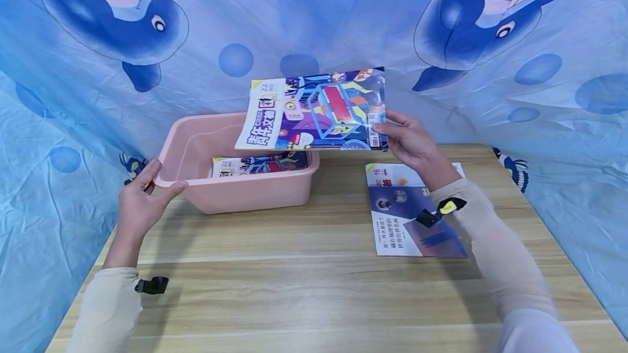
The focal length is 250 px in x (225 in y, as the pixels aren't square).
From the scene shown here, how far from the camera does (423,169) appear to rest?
417 mm

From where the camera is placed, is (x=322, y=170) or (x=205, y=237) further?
(x=322, y=170)

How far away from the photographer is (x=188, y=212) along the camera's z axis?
60.7 centimetres

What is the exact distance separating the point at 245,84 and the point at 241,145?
22.6 centimetres

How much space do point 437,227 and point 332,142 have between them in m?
0.335

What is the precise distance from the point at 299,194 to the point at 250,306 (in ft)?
0.864

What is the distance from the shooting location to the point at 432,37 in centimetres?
44.0

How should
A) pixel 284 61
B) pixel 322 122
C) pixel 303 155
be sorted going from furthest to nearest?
pixel 303 155 → pixel 284 61 → pixel 322 122

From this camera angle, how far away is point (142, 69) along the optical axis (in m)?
0.509

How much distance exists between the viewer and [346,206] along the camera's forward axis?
2.003 ft

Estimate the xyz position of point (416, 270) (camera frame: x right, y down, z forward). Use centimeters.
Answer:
(20.9, 21.4, 51.2)

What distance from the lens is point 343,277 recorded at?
50.6 centimetres

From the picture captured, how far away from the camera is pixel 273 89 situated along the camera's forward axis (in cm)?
49.2

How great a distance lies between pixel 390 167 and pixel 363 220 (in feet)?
0.668

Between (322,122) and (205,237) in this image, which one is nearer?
(322,122)

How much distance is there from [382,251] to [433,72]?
16.92 inches

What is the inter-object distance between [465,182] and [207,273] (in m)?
0.521

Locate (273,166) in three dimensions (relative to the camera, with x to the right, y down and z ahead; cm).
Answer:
(-11.0, -3.0, 67.4)

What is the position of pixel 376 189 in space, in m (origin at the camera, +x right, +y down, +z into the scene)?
(0.160, 0.037, 0.639)

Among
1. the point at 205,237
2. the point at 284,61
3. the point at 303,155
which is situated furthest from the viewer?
the point at 303,155

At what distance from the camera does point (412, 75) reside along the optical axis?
0.520 meters

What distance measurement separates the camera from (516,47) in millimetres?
462

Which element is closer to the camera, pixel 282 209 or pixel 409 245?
pixel 409 245
